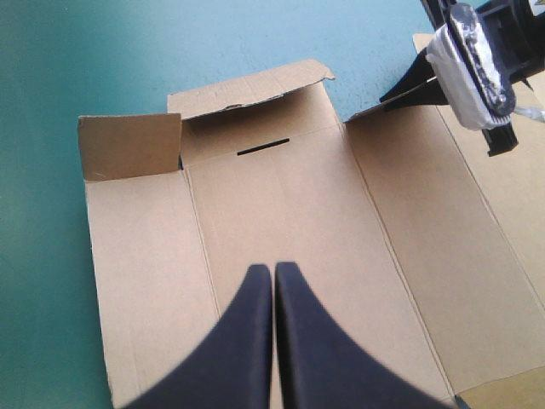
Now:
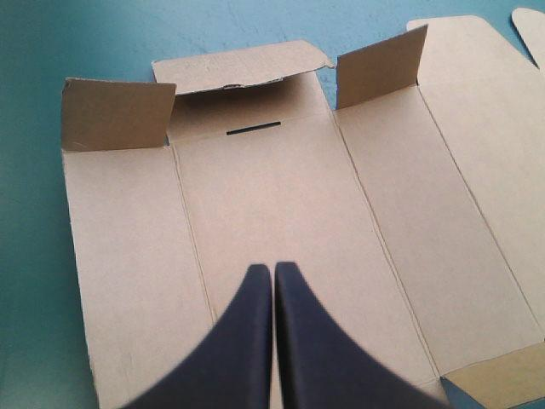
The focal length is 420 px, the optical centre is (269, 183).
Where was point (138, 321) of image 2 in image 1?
[152, 337]
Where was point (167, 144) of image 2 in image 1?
[181, 168]
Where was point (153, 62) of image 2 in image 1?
[169, 95]
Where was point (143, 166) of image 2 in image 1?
[159, 190]
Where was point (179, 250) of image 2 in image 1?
[192, 269]
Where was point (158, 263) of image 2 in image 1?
[172, 281]
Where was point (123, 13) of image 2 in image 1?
[142, 51]
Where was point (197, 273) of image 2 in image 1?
[209, 290]
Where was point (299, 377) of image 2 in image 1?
on the gripper
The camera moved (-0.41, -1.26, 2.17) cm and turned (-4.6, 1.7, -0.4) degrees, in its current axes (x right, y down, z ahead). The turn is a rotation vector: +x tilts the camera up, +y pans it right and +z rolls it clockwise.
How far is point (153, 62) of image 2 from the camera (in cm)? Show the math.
Match in image 1: (169, 95)
Lens distortion: small
Corrected for the turn = (169, 95) rotated by (4.6, -1.7, 0.4) degrees = (154, 58)
Shift in y = 58 − 62 = -4 px, too small to triangulate
Depth ≈ 46.1 cm
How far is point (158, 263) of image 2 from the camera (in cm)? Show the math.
Match in image 1: (172, 281)
Lens distortion: small
Corrected for the turn = (172, 281) rotated by (4.6, -1.7, 0.4) degrees = (160, 246)
Shift in y = 246 − 263 = -17 px
Pixels from centre = 246 − 183 = 63 px
Depth = (focal length × move down − pixels from centre × move ahead) / shift = (420 × (-1.26) − 63 × 2.17) / (-17) = (-529.2 − 136.71) / (-17) = -665.91 / (-17) = 39.2 cm
